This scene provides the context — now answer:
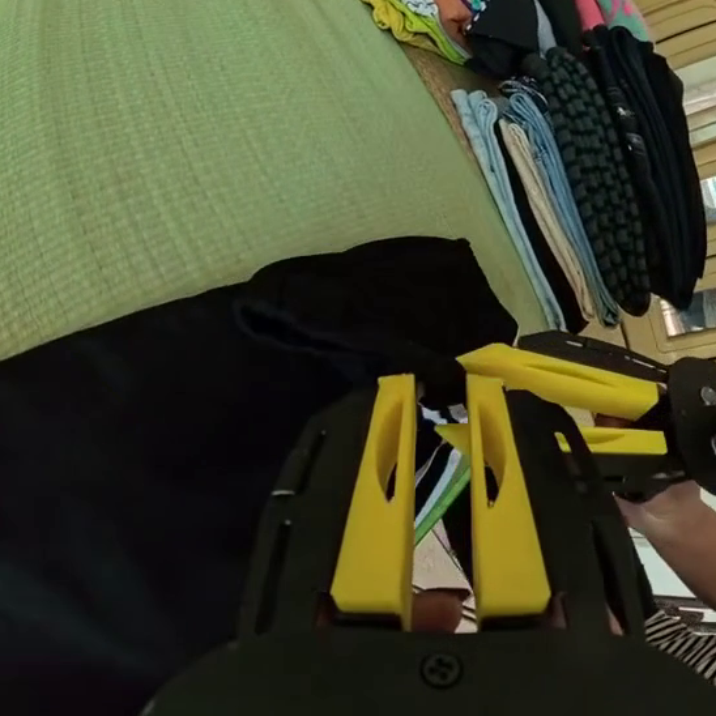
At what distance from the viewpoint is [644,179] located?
383 millimetres

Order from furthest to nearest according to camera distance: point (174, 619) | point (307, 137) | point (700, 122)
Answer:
point (700, 122) → point (307, 137) → point (174, 619)

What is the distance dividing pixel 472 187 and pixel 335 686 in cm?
60.3

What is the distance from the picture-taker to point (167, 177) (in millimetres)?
276

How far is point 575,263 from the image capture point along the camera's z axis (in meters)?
0.51

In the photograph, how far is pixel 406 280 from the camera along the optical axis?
14.25 inches

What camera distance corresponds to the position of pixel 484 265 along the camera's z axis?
1.620 ft

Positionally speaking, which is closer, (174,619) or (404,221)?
(174,619)

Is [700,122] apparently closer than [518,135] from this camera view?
No

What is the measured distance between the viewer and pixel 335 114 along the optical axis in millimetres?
394

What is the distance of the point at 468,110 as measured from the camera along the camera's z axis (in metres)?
0.54

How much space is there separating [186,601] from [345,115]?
0.50 m

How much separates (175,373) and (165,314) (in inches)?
1.67

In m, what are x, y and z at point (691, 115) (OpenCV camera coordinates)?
(1.119, -0.942, 0.794)

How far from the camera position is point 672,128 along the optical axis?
1.139ft

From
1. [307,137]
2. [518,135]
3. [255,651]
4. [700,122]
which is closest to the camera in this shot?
[255,651]

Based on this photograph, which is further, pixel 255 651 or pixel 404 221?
pixel 404 221

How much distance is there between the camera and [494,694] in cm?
3.7

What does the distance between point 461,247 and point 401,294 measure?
0.14 m

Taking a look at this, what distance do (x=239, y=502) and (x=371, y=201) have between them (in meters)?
0.33

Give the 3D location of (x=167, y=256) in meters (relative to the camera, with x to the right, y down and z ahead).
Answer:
(-0.150, -0.079, 0.270)

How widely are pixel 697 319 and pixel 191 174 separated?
1732 mm

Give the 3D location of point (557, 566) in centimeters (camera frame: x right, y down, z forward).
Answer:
(3.7, 4.1, 5.7)
